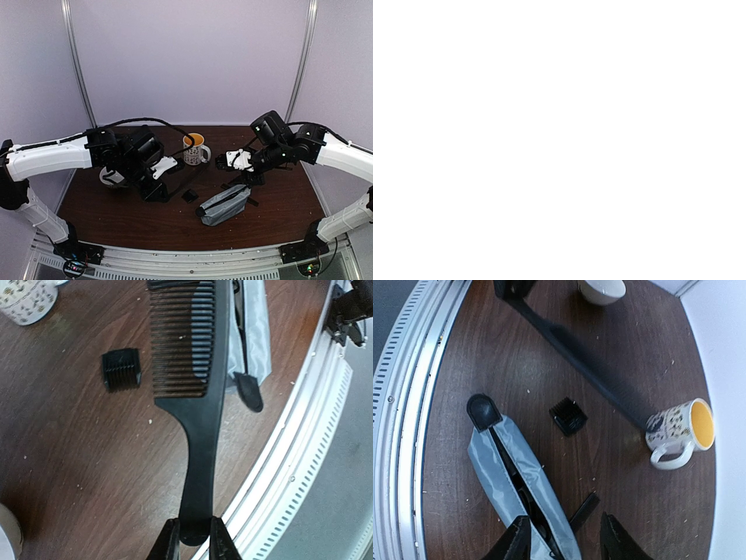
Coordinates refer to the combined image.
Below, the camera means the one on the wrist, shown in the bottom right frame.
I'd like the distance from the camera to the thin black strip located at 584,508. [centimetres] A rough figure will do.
Roughly 30 cm.
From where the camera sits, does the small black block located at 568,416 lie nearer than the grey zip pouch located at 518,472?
No.
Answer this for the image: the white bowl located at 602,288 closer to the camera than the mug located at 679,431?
No.
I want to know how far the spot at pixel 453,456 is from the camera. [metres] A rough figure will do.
Roughly 0.26 m.
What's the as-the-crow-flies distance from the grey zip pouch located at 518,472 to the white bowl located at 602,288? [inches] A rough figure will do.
Roughly 15 in.
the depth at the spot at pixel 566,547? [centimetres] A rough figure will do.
Roughly 19 cm.
